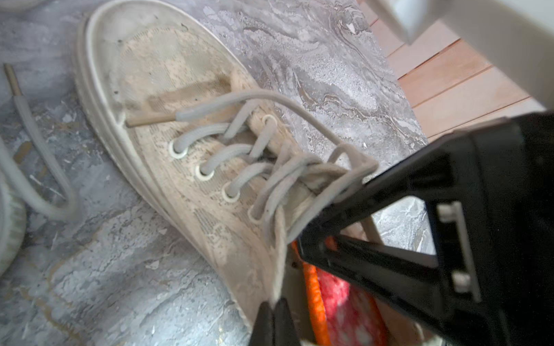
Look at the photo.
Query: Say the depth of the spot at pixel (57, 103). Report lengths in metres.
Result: About 0.130 metres.
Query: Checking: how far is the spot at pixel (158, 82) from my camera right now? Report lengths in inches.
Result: About 5.1 inches.
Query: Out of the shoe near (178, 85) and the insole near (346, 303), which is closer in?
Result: The insole.
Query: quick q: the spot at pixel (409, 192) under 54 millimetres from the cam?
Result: No.
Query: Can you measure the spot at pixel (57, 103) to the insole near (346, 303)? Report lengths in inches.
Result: About 7.3 inches.
